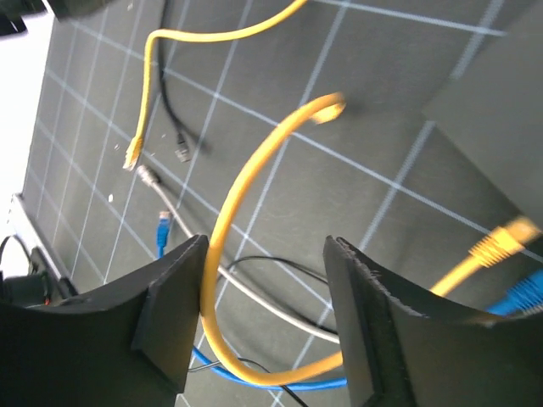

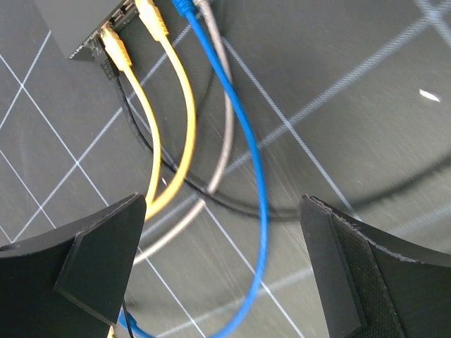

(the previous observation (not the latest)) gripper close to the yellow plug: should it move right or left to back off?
Left.
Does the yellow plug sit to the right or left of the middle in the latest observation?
Left.
